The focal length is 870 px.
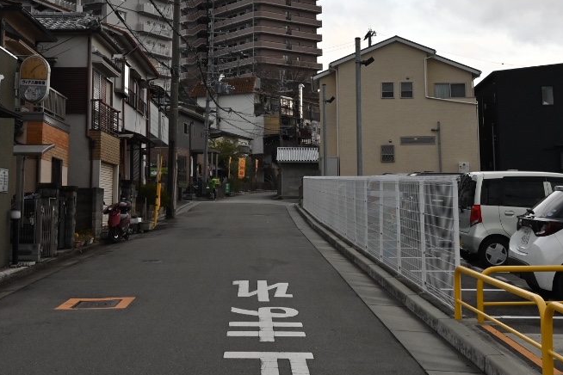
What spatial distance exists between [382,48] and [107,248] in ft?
91.4

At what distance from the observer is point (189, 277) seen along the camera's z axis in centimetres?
1489

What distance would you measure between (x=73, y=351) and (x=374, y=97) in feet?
130

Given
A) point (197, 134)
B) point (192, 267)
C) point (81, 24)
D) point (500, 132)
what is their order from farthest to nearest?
1. point (197, 134)
2. point (500, 132)
3. point (81, 24)
4. point (192, 267)

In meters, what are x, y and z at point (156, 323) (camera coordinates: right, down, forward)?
(-1.45, 1.56, 10.30)

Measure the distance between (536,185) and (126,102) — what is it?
22599mm

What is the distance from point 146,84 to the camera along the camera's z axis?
42.7 m

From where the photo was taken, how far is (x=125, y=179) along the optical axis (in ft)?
124

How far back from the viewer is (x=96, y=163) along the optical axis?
93.8 feet

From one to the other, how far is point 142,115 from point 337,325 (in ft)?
103

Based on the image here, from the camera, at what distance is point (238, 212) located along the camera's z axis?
39810mm

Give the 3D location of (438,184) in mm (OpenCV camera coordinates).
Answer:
(1856, -52, 10372)

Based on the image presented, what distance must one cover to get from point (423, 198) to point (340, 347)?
9.24ft

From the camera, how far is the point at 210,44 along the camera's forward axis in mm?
69134

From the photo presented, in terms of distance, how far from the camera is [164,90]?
58.4m

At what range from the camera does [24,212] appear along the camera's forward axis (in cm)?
1737

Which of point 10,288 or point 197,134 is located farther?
point 197,134

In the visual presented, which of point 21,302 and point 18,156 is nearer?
point 21,302

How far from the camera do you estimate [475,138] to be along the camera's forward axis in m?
47.3

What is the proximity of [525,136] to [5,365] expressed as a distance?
3918 cm

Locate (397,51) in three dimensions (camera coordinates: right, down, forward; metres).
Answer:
(6.35, -7.50, 47.15)

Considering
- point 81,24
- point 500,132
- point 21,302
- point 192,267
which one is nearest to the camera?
point 21,302
